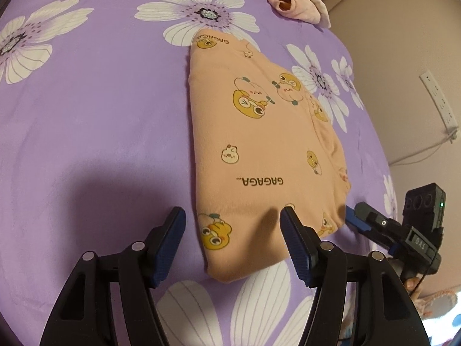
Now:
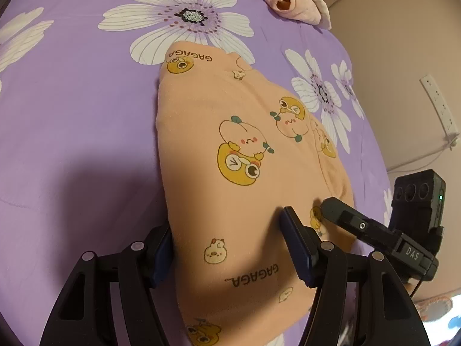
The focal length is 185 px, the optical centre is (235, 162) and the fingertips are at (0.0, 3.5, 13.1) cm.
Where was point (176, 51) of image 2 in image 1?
[202, 35]
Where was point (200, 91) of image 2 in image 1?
[221, 60]
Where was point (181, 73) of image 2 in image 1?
[207, 48]
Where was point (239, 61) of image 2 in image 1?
[248, 45]
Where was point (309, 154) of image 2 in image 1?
[304, 115]
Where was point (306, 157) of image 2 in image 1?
[301, 117]
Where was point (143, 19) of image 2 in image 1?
[170, 14]
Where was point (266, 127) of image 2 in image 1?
[268, 89]
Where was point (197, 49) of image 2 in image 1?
[217, 35]
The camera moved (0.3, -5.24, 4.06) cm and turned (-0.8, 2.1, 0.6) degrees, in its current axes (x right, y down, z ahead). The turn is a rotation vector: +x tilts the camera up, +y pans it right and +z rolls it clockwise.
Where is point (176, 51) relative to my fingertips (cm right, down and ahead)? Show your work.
In image 1: (202, 35)
Lens distortion: too large to triangulate
Depth by eye ~ 11.8 cm
Right of the camera ~ -4.5 cm
Down from the camera ~ -8.5 cm
From the fingertips = (right, down, depth) - fingertips = (-4.5, -8.5, 11.8) - (0.0, 3.5, 13.1) = (-4.5, -12.0, -1.3) cm
Between the fingers? no
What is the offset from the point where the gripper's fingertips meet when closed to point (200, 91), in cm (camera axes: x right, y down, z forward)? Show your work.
In image 1: (221, 60)
Lens distortion: too large to triangulate
Depth by eye ~ 11.5 cm
Right of the camera ~ -2.3 cm
Down from the camera ~ -4.7 cm
From the fingertips = (right, down, depth) - fingertips = (-2.3, -4.7, 11.5) - (0.0, 3.5, 13.1) = (-2.3, -8.2, -1.6) cm
Between the fingers? no
